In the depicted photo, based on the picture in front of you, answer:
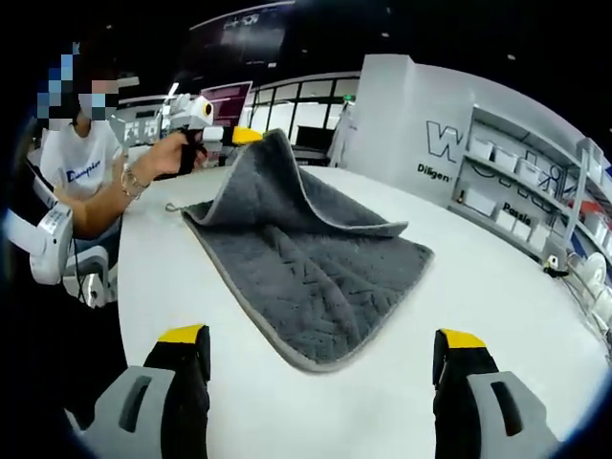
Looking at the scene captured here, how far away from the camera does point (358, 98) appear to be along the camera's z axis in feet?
7.939

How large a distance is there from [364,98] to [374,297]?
3093 mm

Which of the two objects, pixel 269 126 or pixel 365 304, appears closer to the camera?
pixel 365 304

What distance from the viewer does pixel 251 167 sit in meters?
0.272

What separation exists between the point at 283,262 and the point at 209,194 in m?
0.317

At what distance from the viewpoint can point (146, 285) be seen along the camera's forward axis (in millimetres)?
158

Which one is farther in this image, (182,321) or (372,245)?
(372,245)

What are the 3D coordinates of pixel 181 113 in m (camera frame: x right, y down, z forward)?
(-0.230, -0.215, 0.237)

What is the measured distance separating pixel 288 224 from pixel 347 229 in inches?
3.83

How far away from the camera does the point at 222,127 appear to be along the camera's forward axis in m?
0.258

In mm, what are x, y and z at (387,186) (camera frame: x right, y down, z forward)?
(393, -288, 1040)

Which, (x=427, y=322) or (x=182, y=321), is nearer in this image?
(x=182, y=321)

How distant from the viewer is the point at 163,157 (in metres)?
0.250

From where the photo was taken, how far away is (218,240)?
258mm

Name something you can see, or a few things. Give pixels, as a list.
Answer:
- white table (497, 316)

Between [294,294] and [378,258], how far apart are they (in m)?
0.148

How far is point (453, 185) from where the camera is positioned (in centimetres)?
206.1

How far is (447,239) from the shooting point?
1.525 feet
